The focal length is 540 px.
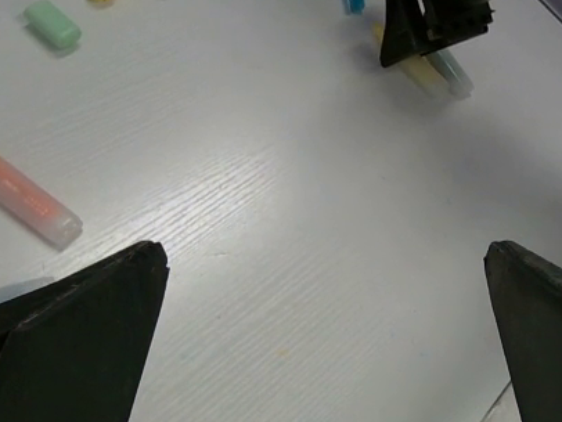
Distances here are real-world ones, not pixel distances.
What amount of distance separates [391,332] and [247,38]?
295 mm

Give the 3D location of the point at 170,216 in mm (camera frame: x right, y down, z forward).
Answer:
(-79, 4, 410)

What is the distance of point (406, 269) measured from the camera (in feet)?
1.456

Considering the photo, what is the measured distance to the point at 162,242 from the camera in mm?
400

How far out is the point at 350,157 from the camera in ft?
1.569

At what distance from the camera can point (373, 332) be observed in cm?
41.1

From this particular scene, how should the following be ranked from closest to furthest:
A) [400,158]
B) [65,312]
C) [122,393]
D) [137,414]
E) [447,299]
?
[65,312] < [122,393] < [137,414] < [447,299] < [400,158]

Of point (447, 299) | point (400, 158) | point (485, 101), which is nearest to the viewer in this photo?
point (447, 299)

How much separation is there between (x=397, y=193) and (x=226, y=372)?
8.42 inches

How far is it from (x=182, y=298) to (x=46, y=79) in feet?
0.657

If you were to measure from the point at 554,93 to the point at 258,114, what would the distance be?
369 millimetres

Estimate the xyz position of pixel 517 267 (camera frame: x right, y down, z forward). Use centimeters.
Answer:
(5.5, 1.3, 12.2)

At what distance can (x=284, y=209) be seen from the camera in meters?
0.437

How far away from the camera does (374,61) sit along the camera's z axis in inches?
21.20

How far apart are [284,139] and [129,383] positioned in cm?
35.0

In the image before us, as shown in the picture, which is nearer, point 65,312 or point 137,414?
point 65,312

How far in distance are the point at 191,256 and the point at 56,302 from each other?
0.296m

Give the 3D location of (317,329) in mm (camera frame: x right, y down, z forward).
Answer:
(28, 87, 401)

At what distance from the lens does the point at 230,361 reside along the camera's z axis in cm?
37.6

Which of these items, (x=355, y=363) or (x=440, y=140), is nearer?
(x=355, y=363)

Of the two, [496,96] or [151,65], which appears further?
[496,96]

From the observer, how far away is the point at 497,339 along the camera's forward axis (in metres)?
0.438

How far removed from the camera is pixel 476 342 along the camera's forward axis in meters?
0.432
